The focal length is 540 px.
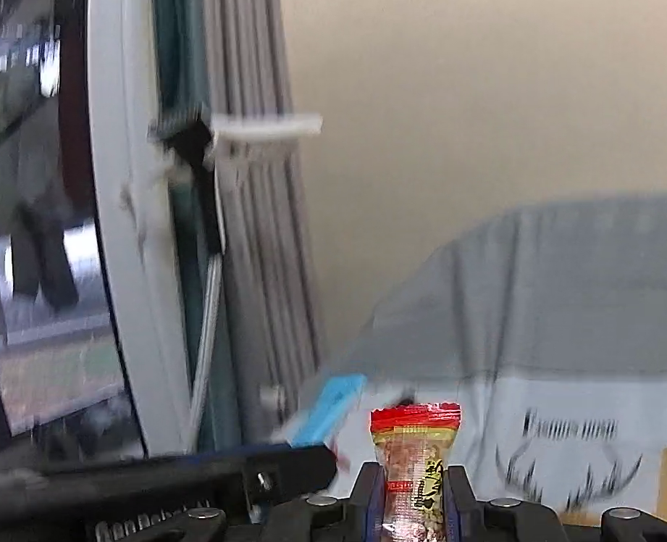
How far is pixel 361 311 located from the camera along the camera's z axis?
1.171 meters

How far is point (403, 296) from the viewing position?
2.820 feet

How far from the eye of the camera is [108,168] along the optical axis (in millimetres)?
1131

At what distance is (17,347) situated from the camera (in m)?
1.981

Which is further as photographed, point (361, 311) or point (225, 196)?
point (361, 311)

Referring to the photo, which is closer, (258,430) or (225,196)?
(225,196)

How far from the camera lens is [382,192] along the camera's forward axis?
1.096 m

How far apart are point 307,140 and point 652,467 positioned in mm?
962

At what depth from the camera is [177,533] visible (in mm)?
82

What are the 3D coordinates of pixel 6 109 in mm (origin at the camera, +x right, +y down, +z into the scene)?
(-1107, -570, 1518)

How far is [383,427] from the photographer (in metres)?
0.148

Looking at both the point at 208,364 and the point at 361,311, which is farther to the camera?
the point at 361,311

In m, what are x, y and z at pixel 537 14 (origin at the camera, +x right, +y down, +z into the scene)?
(0.340, -0.473, 0.843)

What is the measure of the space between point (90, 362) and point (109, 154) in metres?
1.469

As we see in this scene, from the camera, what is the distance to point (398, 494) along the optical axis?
12.7 centimetres

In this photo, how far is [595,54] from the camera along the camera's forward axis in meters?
0.790

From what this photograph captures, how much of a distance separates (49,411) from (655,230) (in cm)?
256.0

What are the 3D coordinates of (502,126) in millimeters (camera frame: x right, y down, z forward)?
(291, -265, 913)

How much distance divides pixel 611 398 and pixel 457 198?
1.653 feet

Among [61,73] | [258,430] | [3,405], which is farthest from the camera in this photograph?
[3,405]

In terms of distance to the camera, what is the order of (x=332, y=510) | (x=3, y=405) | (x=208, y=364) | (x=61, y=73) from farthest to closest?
(x=3, y=405)
(x=61, y=73)
(x=208, y=364)
(x=332, y=510)

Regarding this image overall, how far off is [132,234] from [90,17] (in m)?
0.533

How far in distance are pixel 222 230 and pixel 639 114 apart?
0.715m
